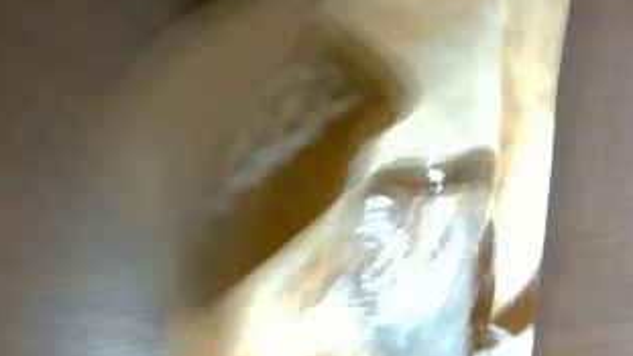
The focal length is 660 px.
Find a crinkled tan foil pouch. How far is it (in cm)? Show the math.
Position in the image: (334, 155)
Edges: (130, 182), (542, 237)
Span in pixels = sqrt((542 - 130)**2 + (237 - 182)**2) = 416 px
Physical span ~ 8.7 cm
Distance from the camera = focal length * physical span / span in pixels = 660 * 8.7 / 416 = 13.8 cm
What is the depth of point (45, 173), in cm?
14.7
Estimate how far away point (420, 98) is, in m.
0.123
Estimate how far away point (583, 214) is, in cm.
13.2
